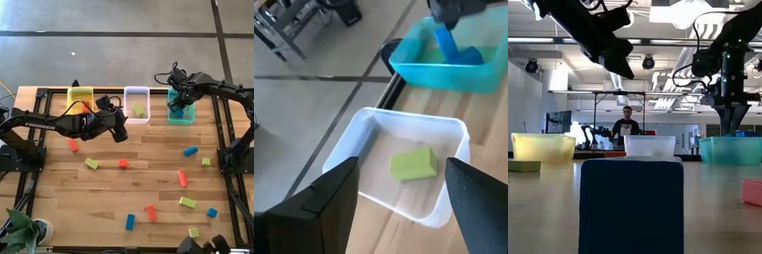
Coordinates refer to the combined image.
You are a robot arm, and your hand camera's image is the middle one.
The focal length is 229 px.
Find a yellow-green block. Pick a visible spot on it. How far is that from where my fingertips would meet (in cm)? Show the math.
Where the fingertips would meet: pixel (406, 169), depth ≈ 11.0 cm
Yellow-green block: pixel (413, 164), depth ≈ 31.4 cm
Forward = object depth − fingertip depth = 31.4 − 11.0 = 20.4 cm
Right of the fingertips ≈ 2.8 cm
Down from the fingertips ≈ 2.9 cm
Straight-line distance = √(forward² + right² + down²) = √(20.4² + 2.8² + 2.9²) = 20.8 cm
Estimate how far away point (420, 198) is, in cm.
31.0
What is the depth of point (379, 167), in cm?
37.3
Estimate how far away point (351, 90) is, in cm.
212.5
